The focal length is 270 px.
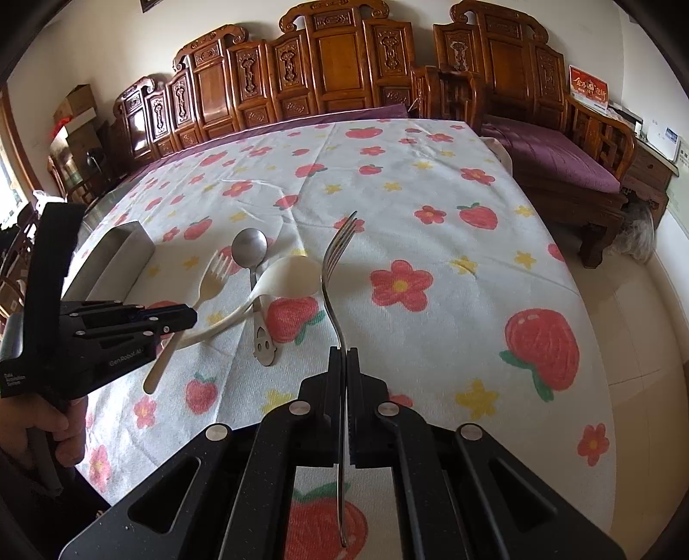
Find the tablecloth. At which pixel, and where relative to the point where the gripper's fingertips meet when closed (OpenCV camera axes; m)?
[431, 258], offset (0.083, -0.067, 0.113)

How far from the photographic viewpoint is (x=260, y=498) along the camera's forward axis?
44 mm

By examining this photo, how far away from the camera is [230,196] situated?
1.280ft

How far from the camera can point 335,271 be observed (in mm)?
250

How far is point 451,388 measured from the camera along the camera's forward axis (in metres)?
0.166

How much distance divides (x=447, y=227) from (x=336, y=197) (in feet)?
0.487

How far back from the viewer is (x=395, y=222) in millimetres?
283

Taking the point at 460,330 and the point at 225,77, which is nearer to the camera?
the point at 460,330

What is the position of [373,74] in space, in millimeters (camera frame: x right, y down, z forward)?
(140, -979, 900)

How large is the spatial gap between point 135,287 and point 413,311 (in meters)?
0.358

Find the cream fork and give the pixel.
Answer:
(211, 280)

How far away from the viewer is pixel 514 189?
30.4cm

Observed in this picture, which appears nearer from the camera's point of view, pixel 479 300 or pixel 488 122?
pixel 479 300

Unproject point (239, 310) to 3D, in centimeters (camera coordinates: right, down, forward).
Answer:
(-9.6, 1.8, 23.1)

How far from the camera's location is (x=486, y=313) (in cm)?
19.7

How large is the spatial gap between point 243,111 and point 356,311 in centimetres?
139.4

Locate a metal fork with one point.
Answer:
(327, 269)

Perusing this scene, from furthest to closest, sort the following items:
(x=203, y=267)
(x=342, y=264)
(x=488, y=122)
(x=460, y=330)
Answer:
(x=488, y=122) → (x=203, y=267) → (x=342, y=264) → (x=460, y=330)

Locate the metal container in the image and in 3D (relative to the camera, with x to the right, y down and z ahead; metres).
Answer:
(116,258), at (-0.306, -0.043, 0.260)

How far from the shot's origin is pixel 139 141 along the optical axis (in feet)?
3.974

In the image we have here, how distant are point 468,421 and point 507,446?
0.120 feet
